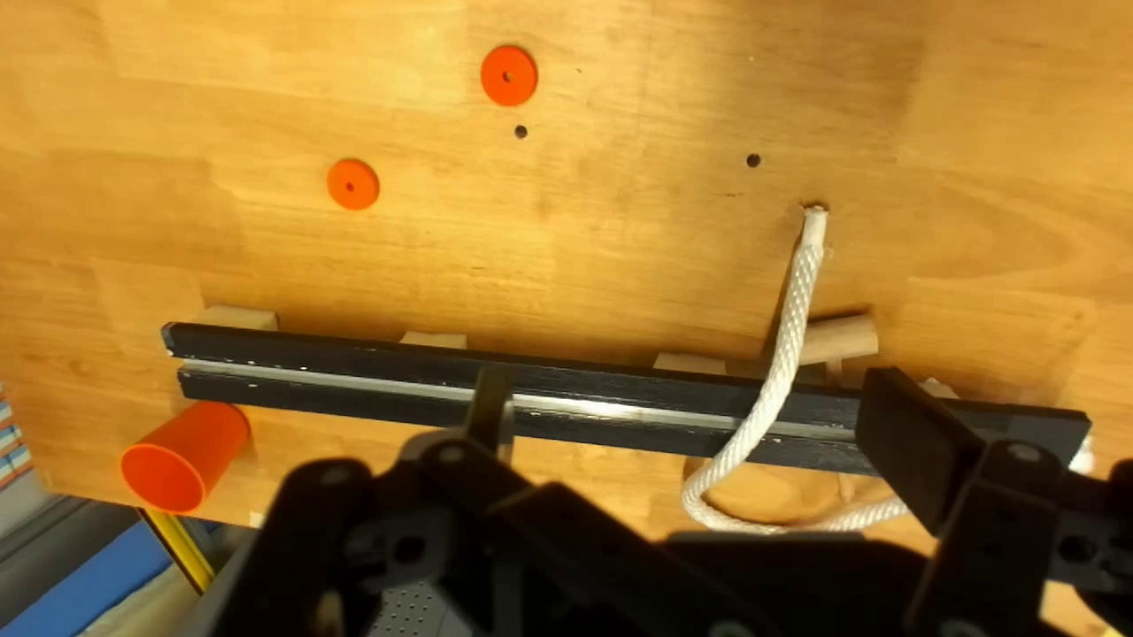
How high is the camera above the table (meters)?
0.451 metres
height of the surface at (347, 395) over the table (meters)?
0.058 metres
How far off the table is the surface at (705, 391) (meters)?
0.056 metres
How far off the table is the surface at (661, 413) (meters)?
0.056 metres
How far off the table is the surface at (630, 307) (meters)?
0.000 metres
